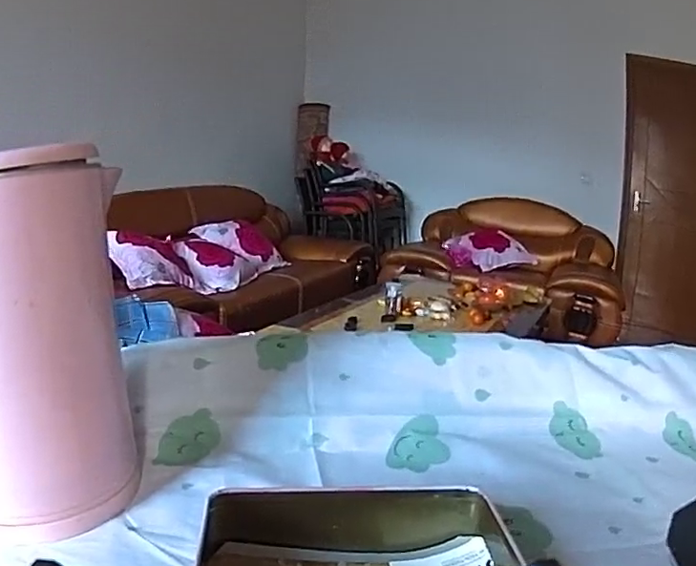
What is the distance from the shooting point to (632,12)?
3.727 metres

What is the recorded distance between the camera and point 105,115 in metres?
2.906

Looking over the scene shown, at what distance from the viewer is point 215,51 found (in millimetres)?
3706

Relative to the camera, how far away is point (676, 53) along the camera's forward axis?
3.651 m

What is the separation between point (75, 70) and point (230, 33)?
1.436 metres

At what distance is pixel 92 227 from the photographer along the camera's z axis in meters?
0.316

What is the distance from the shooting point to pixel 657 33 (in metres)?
3.682

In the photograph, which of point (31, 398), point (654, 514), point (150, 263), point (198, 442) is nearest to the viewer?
point (31, 398)

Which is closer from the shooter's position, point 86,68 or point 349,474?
point 349,474

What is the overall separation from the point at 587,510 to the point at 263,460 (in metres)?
0.234

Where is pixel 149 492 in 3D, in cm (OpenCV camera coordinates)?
(-13.2, 13.6, 35.4)

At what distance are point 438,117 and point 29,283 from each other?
4426 mm

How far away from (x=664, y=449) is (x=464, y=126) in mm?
4172

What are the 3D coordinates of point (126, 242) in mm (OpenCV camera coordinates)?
(-965, -203, 2453)

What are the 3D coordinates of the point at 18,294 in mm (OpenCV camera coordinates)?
(-174, -1, 276)

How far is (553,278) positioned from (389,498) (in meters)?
3.327

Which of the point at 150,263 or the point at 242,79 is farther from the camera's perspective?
the point at 242,79

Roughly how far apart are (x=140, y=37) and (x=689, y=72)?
3.735 m

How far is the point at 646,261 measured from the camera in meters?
3.973

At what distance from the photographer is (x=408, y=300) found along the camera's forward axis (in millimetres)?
2242

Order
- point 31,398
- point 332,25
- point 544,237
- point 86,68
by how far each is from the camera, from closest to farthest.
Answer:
point 31,398 < point 86,68 < point 544,237 < point 332,25

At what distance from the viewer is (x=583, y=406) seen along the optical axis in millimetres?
487

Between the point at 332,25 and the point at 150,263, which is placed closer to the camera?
the point at 150,263
